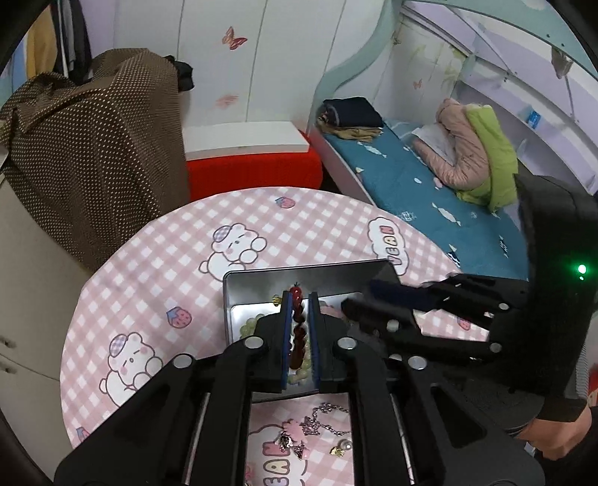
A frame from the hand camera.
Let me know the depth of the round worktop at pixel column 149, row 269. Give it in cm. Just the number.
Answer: 21.3
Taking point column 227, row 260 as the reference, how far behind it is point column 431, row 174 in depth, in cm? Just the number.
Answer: 85.7
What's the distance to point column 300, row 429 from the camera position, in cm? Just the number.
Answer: 14.4
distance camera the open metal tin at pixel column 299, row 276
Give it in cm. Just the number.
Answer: 18.2
